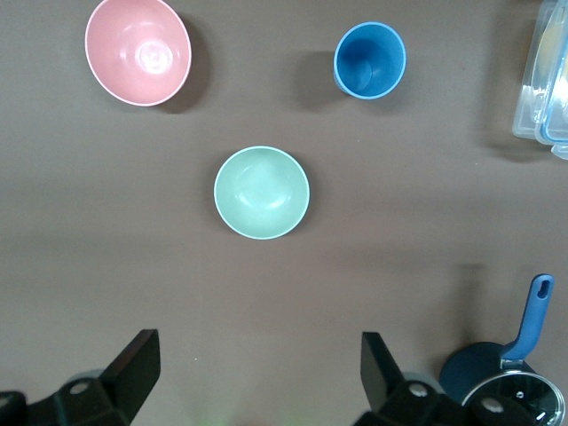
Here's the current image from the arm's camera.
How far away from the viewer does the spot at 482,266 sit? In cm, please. 57.8 cm
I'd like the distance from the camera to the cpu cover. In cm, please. not found
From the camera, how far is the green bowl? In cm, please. 53.2 cm
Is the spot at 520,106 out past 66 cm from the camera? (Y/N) N
